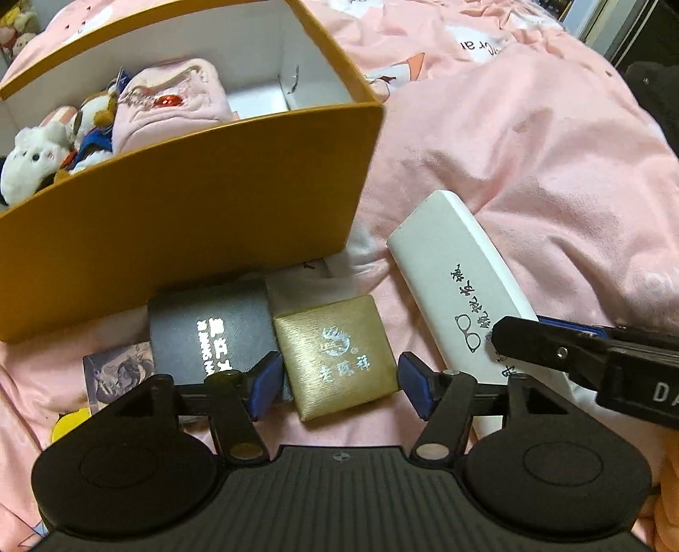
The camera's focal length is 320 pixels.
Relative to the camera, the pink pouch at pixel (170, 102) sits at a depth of 18.0cm.
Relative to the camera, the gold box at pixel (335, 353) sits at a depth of 15.0cm.
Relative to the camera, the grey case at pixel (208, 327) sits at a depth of 16.3cm.
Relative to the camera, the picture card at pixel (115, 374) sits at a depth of 15.1cm.
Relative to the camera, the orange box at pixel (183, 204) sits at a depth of 11.3cm.
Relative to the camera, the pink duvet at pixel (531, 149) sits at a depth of 14.2cm.
